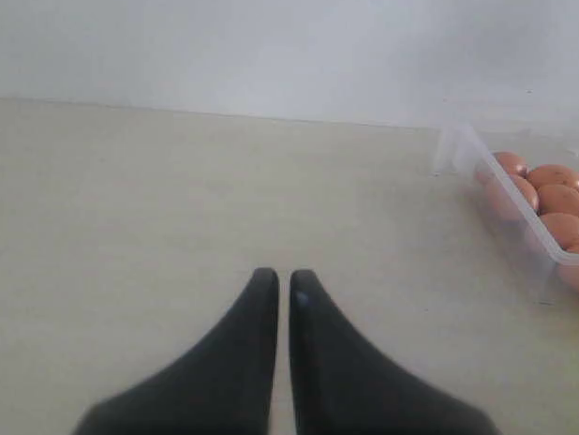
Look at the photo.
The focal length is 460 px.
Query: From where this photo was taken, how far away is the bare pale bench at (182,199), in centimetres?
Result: approx. 48 cm
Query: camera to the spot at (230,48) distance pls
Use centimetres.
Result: approx. 62 cm
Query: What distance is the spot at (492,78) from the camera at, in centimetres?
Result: approx. 63 cm
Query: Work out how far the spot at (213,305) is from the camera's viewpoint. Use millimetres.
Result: approx. 365 mm
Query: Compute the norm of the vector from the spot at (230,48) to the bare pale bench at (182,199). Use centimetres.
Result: approx. 25 cm
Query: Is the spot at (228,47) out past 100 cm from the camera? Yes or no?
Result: no
